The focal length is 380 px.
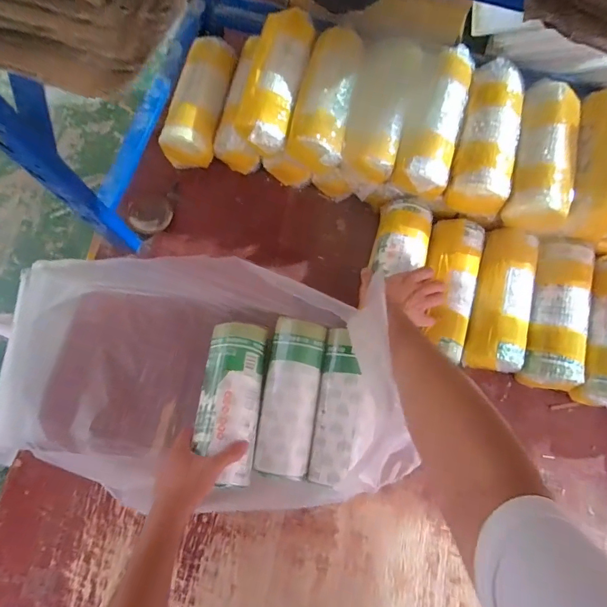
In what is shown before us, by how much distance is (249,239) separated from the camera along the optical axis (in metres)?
0.766

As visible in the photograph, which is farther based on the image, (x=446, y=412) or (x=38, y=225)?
(x=38, y=225)

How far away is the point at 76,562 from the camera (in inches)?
23.44

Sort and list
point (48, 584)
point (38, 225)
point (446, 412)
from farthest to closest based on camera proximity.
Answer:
point (38, 225)
point (48, 584)
point (446, 412)

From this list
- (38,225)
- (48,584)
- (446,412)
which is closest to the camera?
(446,412)

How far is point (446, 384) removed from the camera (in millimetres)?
370

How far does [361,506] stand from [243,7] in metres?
0.981

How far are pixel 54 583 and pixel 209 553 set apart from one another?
237mm

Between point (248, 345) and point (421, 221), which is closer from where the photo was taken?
point (248, 345)

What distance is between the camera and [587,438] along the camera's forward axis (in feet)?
2.169

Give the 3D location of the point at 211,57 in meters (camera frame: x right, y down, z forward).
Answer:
(-0.177, -0.473, 0.738)

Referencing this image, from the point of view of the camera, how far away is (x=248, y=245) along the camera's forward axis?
2.511 ft

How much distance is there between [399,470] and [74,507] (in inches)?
20.38

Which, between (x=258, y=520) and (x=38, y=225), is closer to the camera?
(x=258, y=520)

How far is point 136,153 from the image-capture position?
648 millimetres

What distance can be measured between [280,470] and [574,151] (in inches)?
27.68

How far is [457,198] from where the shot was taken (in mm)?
638

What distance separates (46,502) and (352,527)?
0.493 m

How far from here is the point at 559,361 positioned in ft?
1.995

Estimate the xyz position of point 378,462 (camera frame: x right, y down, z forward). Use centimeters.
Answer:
(9.6, 20.3, 49.0)

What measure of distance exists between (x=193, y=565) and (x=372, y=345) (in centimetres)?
45.6

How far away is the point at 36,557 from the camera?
59.1 cm

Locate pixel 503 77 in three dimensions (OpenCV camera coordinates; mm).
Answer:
(342, -386, 655)
